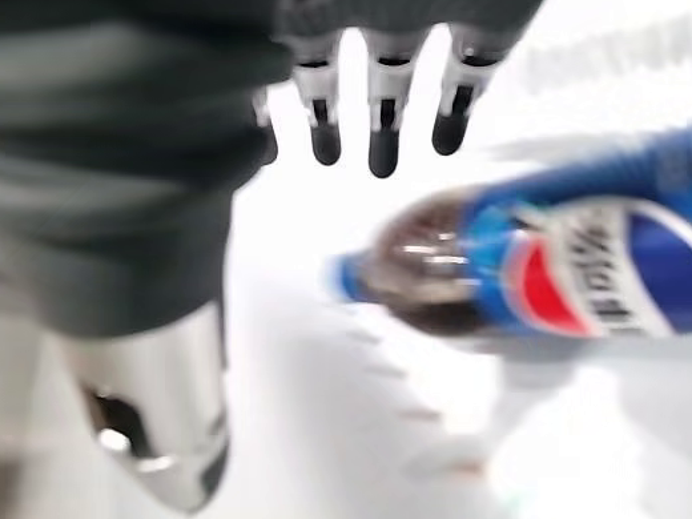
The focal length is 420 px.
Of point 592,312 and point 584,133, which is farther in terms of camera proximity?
point 584,133

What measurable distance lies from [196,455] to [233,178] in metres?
0.087

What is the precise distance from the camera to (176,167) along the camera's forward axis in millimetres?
62

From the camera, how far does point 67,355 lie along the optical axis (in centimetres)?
10.0

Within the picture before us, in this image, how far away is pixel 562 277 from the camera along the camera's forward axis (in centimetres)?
11.9

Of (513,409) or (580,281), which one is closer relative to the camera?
(580,281)

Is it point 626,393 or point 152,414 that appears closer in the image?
point 152,414

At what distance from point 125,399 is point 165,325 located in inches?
0.97

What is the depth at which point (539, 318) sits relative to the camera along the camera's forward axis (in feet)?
0.421

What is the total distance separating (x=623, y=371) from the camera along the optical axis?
174 millimetres

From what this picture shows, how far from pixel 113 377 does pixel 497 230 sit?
111 mm

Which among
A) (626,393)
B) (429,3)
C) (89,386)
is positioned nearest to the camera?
(429,3)

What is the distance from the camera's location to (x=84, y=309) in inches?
3.07

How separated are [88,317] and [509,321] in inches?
4.57

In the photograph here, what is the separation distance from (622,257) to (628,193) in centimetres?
1.6

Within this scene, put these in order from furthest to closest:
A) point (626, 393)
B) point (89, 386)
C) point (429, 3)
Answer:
point (626, 393) → point (89, 386) → point (429, 3)

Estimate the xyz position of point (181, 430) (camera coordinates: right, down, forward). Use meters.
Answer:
(-0.044, 0.046, 0.110)

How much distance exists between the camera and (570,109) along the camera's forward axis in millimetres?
205

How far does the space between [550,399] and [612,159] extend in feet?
0.376

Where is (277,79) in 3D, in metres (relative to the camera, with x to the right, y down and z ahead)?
(-0.010, -0.027, 0.063)

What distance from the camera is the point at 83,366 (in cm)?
9.3

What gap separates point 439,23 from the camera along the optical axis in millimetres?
75

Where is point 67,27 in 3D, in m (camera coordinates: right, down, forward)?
(-0.033, -0.028, 0.049)
